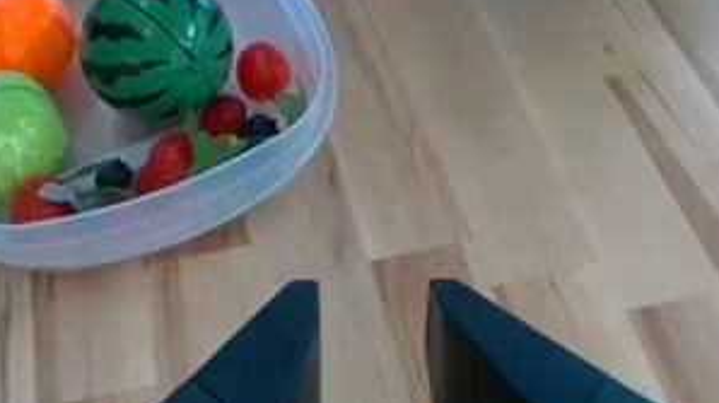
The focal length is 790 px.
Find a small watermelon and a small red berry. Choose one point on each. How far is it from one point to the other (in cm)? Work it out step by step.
Small watermelon: at (158, 47), depth ≈ 30.3 cm
Small red berry: at (223, 119), depth ≈ 31.6 cm
Difference across the image ≈ 3.6 cm
Depth difference = 31.6 − 30.3 = 1.3 cm
Straight-line distance = √(difference across the image² + depth difference²) = √(3.6² + 1.3²) = 3.8 cm
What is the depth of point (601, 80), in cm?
37.2
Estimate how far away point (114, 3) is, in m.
0.304
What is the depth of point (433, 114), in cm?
36.0
